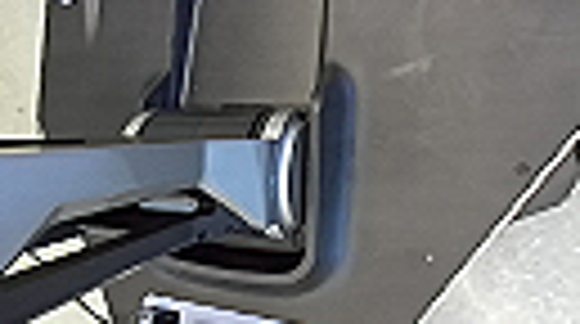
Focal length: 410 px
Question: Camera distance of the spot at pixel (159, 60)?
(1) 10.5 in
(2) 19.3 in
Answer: 2

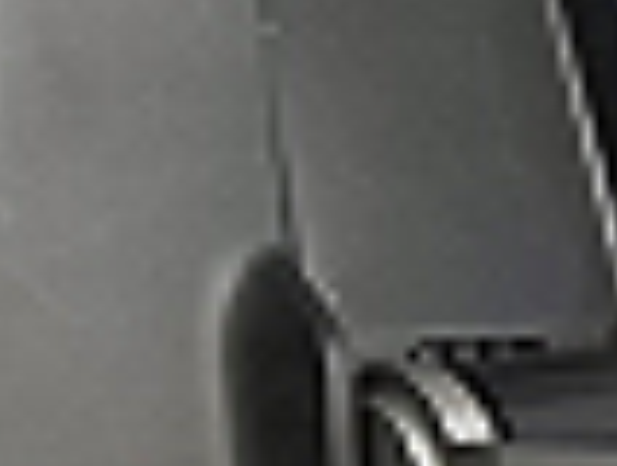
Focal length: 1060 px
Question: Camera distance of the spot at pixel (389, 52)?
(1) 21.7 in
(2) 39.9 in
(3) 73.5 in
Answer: 1

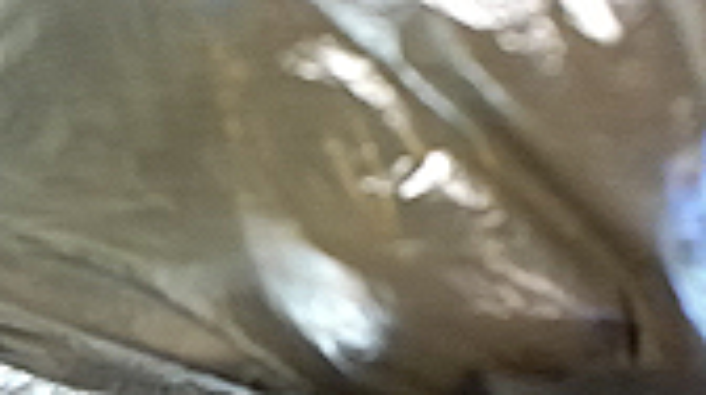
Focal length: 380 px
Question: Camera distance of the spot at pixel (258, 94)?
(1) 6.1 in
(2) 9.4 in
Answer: 1

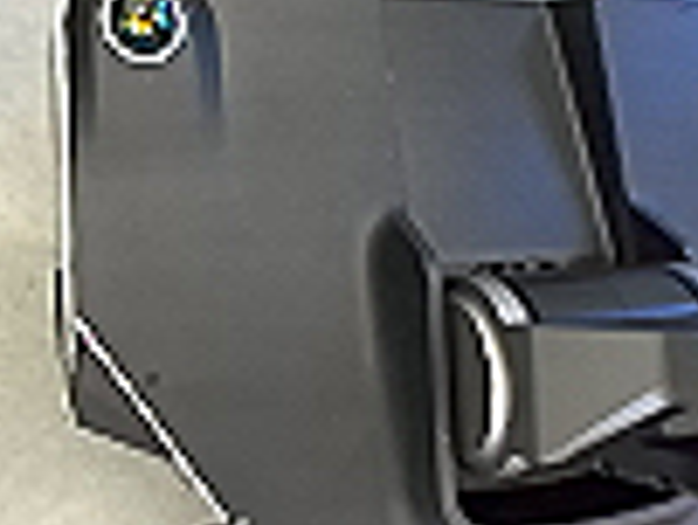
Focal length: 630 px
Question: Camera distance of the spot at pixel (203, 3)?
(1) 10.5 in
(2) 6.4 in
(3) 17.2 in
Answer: 3

